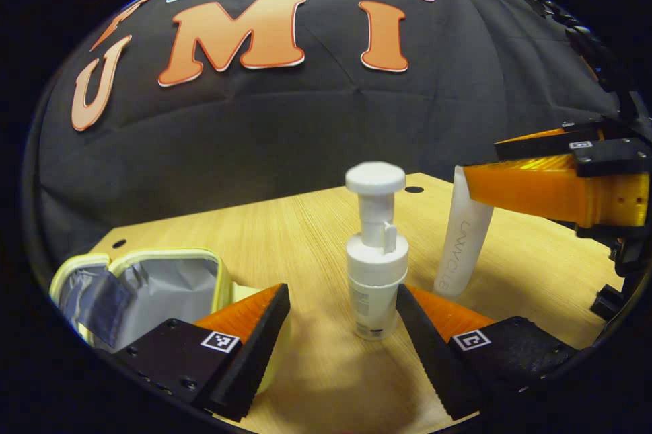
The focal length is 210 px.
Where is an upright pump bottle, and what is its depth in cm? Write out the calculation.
Position in the image: (375, 252)
Edges: (346, 250), (408, 250)
Apparent size = 408 − 346 = 62 px
Physical size ≈ 3.9 cm
Depth = focal length × physical size / apparent size = 210 × 3.9 / 62 = 13.2 cm
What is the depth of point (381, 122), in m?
0.607
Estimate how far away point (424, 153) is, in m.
0.710
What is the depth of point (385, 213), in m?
0.117
